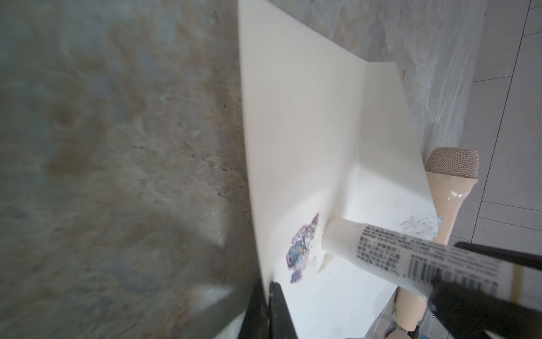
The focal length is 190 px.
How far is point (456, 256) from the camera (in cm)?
8.0
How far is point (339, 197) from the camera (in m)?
0.12
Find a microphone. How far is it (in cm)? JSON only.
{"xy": [452, 170], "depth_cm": 21.2}
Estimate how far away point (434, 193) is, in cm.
22.8
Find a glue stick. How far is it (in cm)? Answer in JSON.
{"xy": [381, 252], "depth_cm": 9.9}
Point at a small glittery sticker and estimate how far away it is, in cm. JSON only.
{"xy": [301, 252], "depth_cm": 11.2}
